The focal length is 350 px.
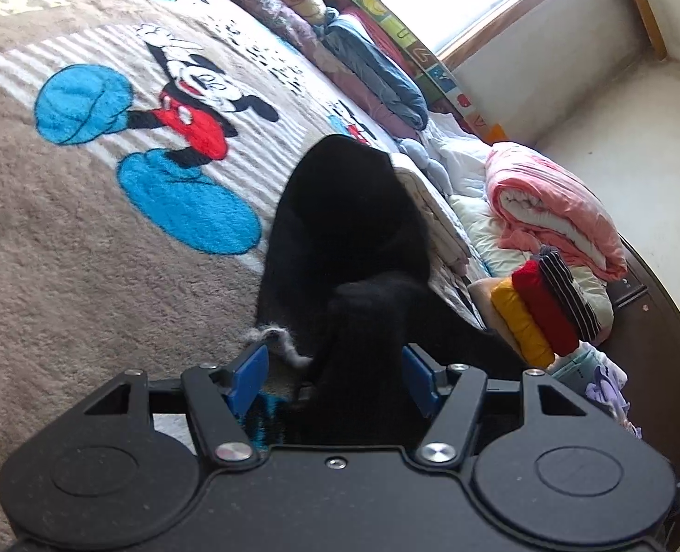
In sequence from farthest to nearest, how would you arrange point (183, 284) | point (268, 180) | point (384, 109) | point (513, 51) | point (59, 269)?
point (513, 51)
point (384, 109)
point (268, 180)
point (183, 284)
point (59, 269)

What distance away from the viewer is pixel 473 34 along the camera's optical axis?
4.345 ft

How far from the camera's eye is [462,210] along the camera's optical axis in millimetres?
1089

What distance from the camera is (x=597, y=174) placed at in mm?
1321

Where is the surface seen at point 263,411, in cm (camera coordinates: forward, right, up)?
(16.0, -3.8, -6.8)

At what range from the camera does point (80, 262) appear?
130 millimetres

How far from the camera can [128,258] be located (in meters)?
0.15

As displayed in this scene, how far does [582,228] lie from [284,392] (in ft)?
3.62

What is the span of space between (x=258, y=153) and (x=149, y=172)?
143mm

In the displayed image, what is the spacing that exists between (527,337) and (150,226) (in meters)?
0.60

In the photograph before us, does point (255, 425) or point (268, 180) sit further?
point (268, 180)

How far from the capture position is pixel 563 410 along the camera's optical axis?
74mm

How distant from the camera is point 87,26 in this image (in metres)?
0.21

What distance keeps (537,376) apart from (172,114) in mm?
310

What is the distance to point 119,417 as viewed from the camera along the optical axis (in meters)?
0.06

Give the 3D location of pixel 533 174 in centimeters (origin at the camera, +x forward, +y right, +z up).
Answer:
(94.8, 62.2, 32.2)

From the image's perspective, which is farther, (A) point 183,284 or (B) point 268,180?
(B) point 268,180

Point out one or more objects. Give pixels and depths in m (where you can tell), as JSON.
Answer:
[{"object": "black garment", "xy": [344, 231]}, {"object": "brown Mickey Mouse blanket", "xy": [80, 259], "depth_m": 0.131}, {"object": "pink quilt", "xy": [557, 203], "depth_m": 0.894}]
